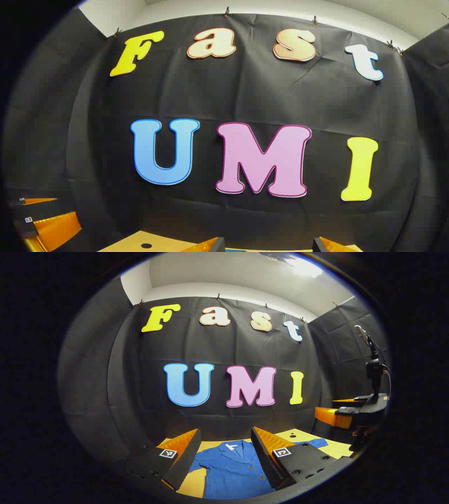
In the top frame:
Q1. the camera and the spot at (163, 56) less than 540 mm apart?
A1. no

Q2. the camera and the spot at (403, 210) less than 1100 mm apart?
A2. yes

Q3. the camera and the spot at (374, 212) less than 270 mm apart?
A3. no

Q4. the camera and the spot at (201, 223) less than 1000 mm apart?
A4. yes

